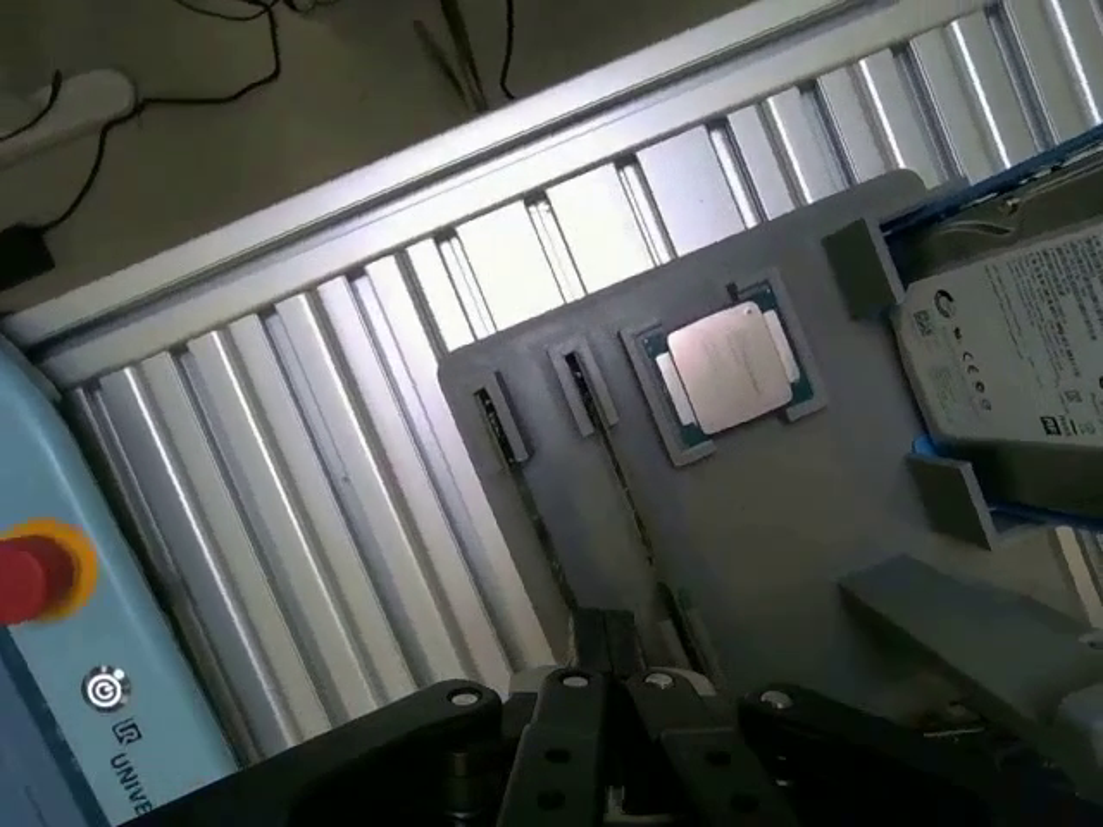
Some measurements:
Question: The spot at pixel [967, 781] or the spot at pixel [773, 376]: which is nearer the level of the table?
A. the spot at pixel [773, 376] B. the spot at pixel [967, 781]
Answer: A

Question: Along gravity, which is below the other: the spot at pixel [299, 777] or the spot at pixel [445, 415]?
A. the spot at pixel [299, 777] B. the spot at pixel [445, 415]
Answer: B

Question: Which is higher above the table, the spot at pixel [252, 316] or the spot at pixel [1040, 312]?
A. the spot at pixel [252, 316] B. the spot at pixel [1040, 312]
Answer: B

